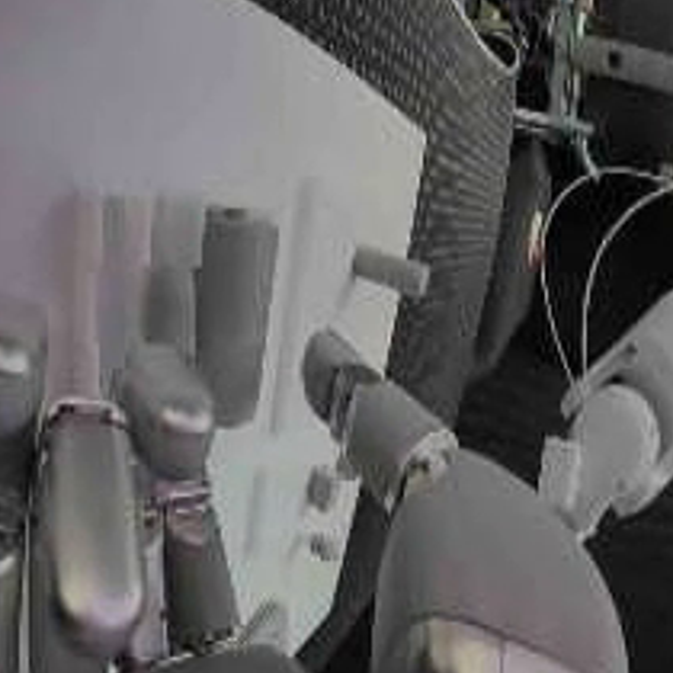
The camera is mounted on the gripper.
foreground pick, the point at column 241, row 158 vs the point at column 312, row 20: the point at column 241, row 158
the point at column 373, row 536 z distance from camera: 490 millimetres
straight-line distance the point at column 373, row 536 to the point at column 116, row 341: 429 millimetres
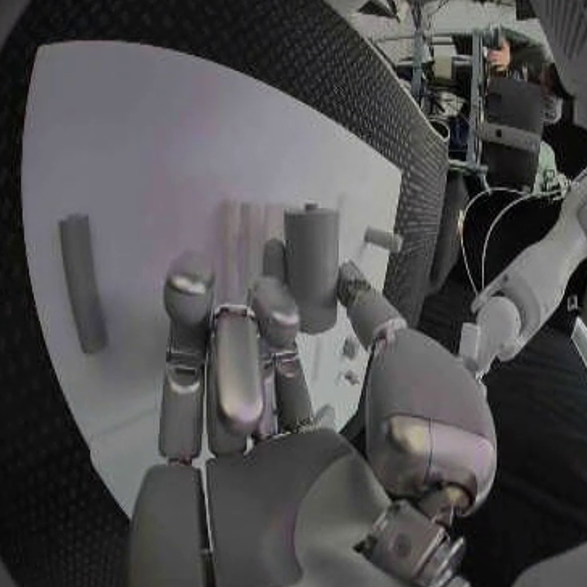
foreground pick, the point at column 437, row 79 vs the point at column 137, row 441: the point at column 137, row 441
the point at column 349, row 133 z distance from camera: 182 millimetres
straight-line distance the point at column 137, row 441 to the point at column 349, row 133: 266 millimetres
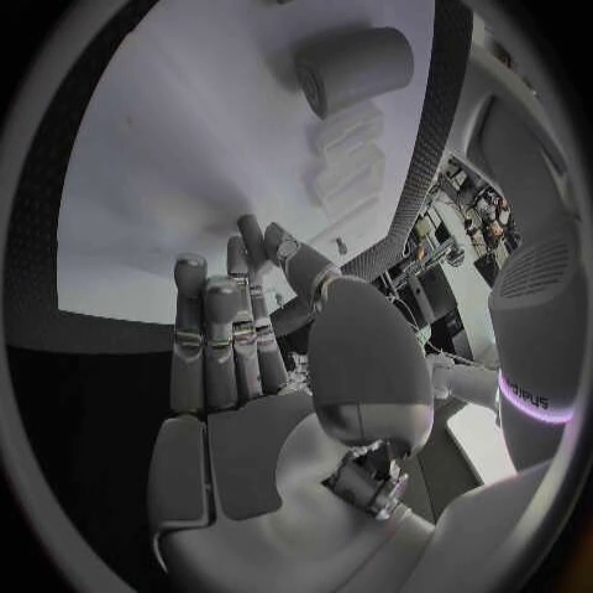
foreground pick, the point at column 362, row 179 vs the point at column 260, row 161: the point at column 260, row 161
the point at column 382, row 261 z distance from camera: 499 millimetres
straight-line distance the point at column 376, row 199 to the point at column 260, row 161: 164 millimetres
